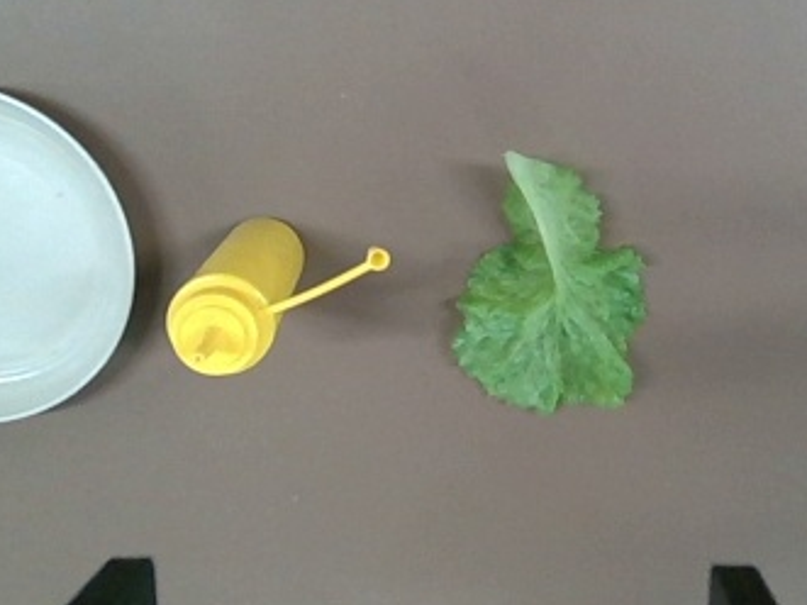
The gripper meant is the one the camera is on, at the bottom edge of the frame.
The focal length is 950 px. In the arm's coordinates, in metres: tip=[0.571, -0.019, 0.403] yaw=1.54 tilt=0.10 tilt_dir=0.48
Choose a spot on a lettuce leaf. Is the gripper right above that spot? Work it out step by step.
Lettuce leaf: pixel (554, 301)
Going straight down, the gripper lands at: (443, 205)
Gap right in the picture ≈ 0.063 m
Gap up in the picture ≈ -0.054 m
Picture right, in the arm's axes = (cos(yaw), sin(yaw)) = (cos(1.54), sin(1.54)) = (0.031, 1.000)
Picture up, in the arm's axes = (-sin(yaw), cos(yaw)) = (-1.000, 0.031)
Move = gap right × picture right + gap up × picture up = 0.063 × (0.031, 1.000) + (-0.054) × (-1.000, 0.031) = (0.056, 0.061) m
Target = tip + move = (0.571, -0.019) + (0.056, 0.061) = (0.627, 0.042) m
Length of the move = √(0.056² + 0.061²) = 0.083 m
Lined up (within 0.02 m)? 0.083 ≥ 0.02, so no
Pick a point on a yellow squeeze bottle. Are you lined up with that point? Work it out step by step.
Yellow squeeze bottle: pixel (223, 313)
Going straight down, the gripper lands at: (443, 205)
Gap right in the picture ≈ -0.096 m
Gap up in the picture ≈ -0.021 m
Picture right, in the arm's axes = (cos(yaw), sin(yaw)) = (cos(1.54), sin(1.54)) = (0.031, 1.000)
Picture up, in the arm's axes = (-sin(yaw), cos(yaw)) = (-1.000, 0.031)
Move = gap right × picture right + gap up × picture up = -0.096 × (0.031, 1.000) + (-0.021) × (-1.000, 0.031) = (0.018, -0.097) m
Target = tip + move = (0.571, -0.019) + (0.018, -0.097) = (0.589, -0.116) m
Length of the move = √(0.018² + (-0.097)²) = 0.099 m
Lined up (within 0.02 m)? 0.099 ≥ 0.02, so no
